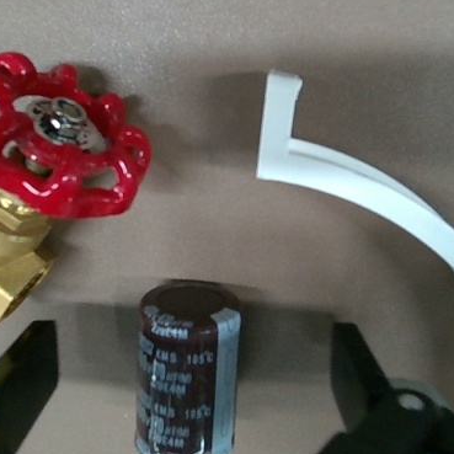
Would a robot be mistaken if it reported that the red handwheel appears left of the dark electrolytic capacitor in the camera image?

no

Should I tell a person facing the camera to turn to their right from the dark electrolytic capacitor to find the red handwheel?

yes

